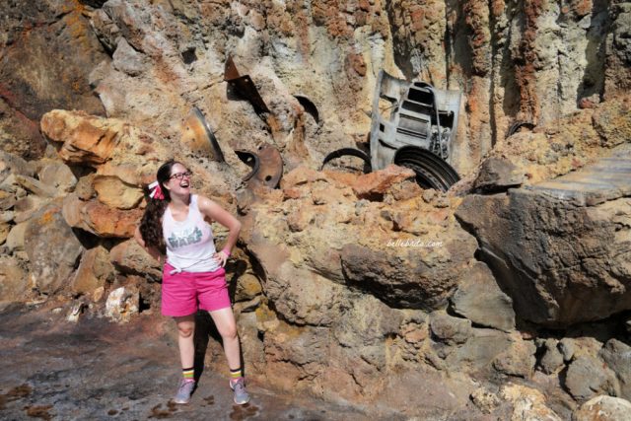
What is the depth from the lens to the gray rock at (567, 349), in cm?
280.9
